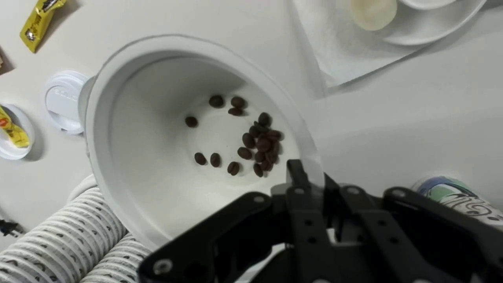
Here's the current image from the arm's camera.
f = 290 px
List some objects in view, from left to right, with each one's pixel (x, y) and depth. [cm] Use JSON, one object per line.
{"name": "white plastic lid", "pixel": [8, 151], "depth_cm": 45.5}
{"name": "yellow sugar packet", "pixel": [34, 29], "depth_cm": 37.2}
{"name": "white plastic lid", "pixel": [61, 93], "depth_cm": 38.2}
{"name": "brown coffee bean", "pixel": [191, 122], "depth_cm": 21.7}
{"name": "brown coffee bean", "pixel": [199, 158], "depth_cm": 22.6}
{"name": "brown coffee bean", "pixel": [215, 158], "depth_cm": 22.2}
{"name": "brown coffee bean", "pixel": [216, 101], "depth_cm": 20.3}
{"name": "brown coffee bean", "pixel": [233, 168], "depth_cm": 22.1}
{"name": "brown coffee bean", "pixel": [235, 111], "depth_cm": 20.4}
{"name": "brown coffee bean", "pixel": [236, 101], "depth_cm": 19.8}
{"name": "brown coffee bean", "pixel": [244, 153], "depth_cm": 21.3}
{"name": "brown coffee bean", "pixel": [248, 140], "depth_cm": 20.8}
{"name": "brown coffee bean", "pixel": [257, 170], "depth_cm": 21.4}
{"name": "brown coffee bean", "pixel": [259, 156], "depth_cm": 20.8}
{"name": "brown coffee bean", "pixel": [264, 118], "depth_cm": 19.6}
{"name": "white plate", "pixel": [410, 26], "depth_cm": 26.9}

